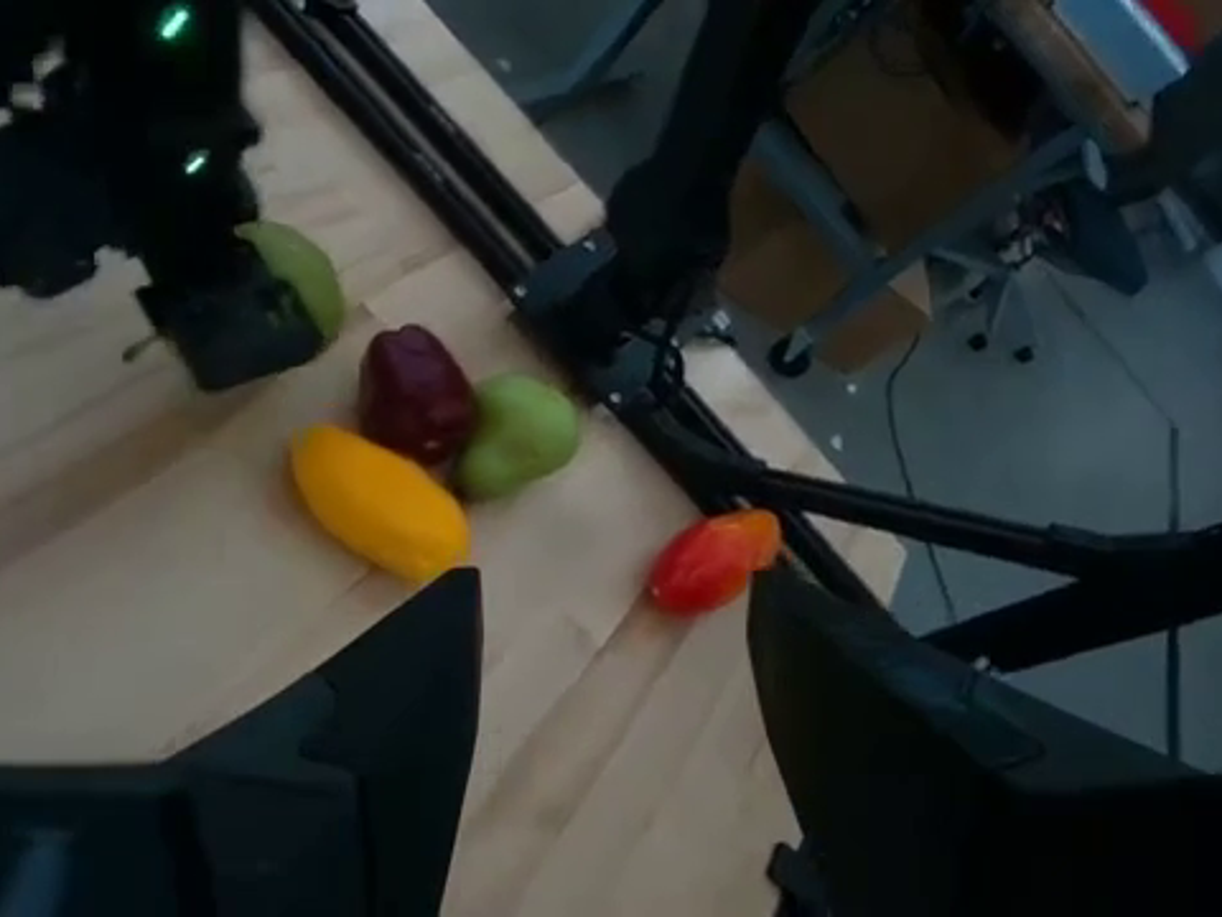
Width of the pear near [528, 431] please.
Edge to edge, the pear near [528, 431] spans 6.3 centimetres.
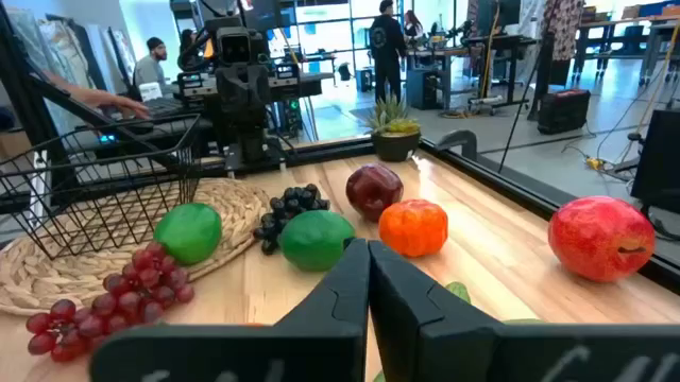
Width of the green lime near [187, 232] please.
Edge to edge, the green lime near [187, 232] spans 6.9 centimetres.
